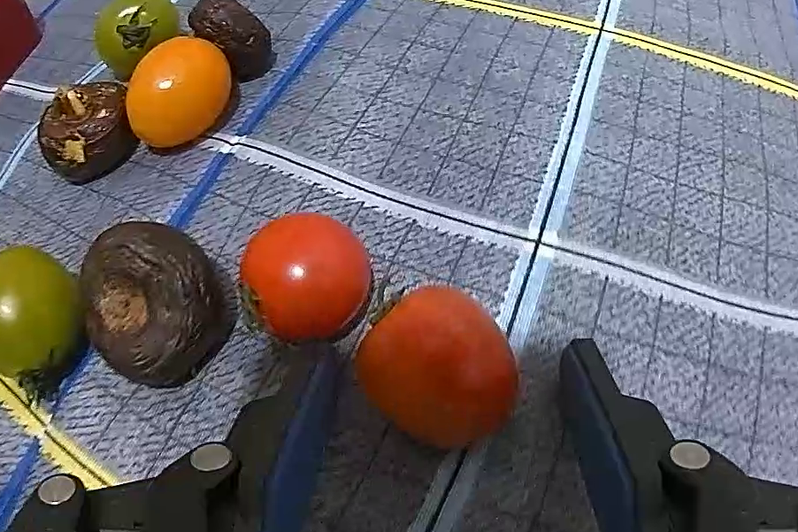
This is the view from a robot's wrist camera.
[request] If the red tomato seen at (434, 363) and the orange seen at (179, 88) exchange spots in this image, where does the red tomato seen at (434, 363) sit relative to the orange seen at (179, 88), right or left?
[reply] left
[request] When swapping the red tomato seen at (434, 363) and the orange seen at (179, 88), which object travels toward the right of the frame: the red tomato seen at (434, 363) or the orange seen at (179, 88)?
[reply] the orange
[request] If the lens is focused on the red tomato seen at (434, 363), should I tell the photographer to turn the focus farther or nearer to sharpen the orange seen at (179, 88)?
[reply] farther
